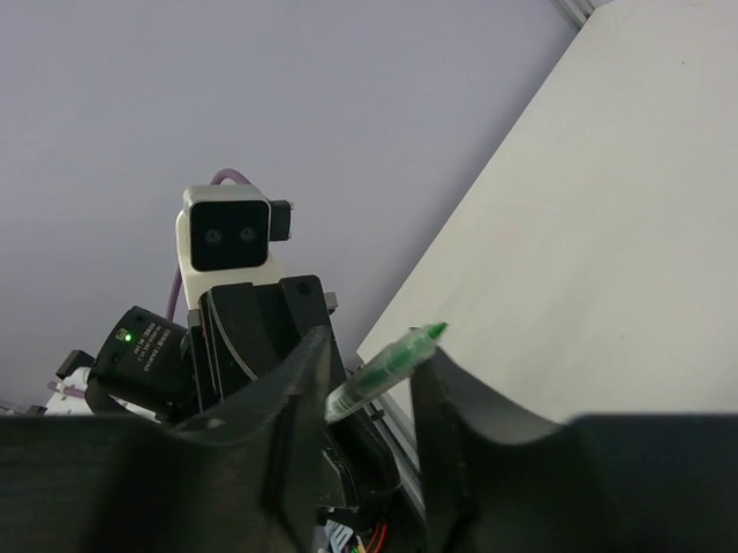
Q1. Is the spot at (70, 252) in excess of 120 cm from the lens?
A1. no

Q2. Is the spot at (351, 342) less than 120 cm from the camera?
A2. yes

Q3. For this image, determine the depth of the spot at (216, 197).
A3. ~23.3 cm

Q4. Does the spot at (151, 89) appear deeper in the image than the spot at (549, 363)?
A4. yes

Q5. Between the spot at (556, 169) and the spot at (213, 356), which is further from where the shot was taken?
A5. the spot at (556, 169)

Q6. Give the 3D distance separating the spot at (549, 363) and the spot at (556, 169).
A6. ~28.2 cm

